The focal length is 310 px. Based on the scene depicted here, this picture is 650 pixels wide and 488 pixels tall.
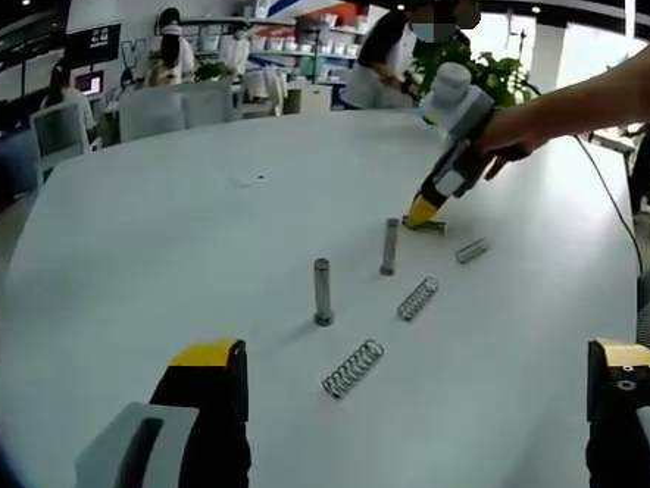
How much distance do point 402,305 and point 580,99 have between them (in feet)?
0.92

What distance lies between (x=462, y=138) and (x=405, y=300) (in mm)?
192

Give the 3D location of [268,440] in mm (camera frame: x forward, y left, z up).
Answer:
(163, 42, -120)

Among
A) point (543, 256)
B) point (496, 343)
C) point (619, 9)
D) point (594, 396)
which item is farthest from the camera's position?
point (619, 9)

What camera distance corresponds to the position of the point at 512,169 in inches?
25.49

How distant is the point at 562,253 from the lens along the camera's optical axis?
0.32m

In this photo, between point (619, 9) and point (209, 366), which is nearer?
point (209, 366)

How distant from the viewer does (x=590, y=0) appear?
206.0cm

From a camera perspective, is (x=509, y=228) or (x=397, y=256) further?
(x=509, y=228)

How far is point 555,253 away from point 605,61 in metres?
4.73

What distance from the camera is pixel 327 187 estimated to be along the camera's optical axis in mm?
498

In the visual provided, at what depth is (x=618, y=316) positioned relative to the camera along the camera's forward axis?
0.21 meters

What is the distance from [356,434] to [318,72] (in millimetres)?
4472

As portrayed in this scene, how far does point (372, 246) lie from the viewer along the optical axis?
35.1 cm

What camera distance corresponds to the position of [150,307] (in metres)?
0.25

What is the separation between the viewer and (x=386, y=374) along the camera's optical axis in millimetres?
206

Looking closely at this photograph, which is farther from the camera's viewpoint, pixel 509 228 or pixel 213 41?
pixel 213 41

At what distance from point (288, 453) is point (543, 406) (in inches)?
6.85

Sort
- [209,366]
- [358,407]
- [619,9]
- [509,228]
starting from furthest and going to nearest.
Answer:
[619,9]
[509,228]
[358,407]
[209,366]

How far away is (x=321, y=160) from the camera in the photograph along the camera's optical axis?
0.62 m

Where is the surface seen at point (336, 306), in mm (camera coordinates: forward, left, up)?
(269, -8, -54)

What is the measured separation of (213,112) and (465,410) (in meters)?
1.14

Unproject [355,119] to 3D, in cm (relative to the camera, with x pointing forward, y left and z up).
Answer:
(108.6, -10.0, 45.9)
